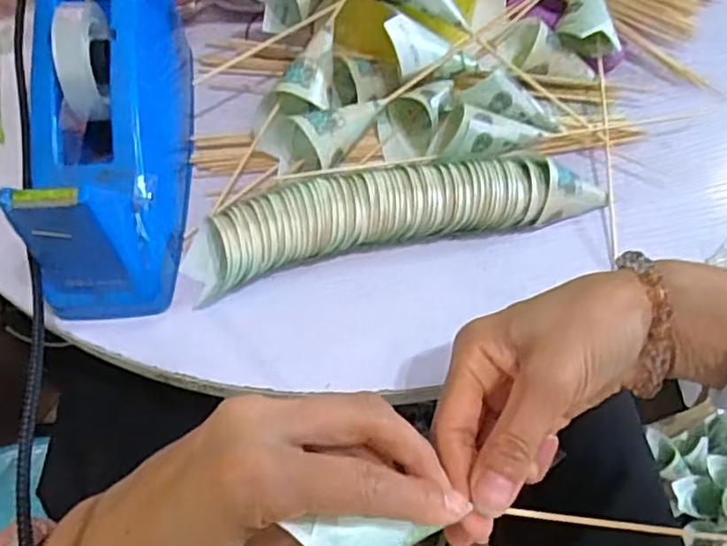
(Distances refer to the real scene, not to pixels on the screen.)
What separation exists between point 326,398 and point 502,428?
3.07 inches

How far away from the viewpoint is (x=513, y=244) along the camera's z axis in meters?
0.403

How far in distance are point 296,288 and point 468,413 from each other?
145 mm

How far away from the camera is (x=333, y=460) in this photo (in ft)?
0.728

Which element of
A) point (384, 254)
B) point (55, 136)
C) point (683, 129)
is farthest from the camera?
point (683, 129)

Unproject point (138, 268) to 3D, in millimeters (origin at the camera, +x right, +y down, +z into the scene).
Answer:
(-124, -3, 356)

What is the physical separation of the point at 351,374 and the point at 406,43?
20.4 centimetres

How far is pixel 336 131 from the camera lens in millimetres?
390

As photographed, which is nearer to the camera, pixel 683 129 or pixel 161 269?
pixel 161 269

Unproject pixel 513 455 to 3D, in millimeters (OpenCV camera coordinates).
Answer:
(61, 74, 261)

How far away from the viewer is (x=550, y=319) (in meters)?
0.270

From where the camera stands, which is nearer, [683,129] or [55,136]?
[55,136]

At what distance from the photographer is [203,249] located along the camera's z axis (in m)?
0.389

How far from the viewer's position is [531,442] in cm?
26.1

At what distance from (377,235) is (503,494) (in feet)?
0.551

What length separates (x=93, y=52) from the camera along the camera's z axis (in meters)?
0.353

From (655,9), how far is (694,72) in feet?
0.189

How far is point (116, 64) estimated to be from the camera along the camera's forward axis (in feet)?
1.171

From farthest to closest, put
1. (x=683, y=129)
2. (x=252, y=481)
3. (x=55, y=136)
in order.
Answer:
1. (x=683, y=129)
2. (x=55, y=136)
3. (x=252, y=481)

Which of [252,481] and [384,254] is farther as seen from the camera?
[384,254]

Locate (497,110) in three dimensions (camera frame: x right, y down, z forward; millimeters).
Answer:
(85, -103, 412)

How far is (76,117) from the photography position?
346 millimetres

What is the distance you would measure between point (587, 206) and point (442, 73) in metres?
0.126
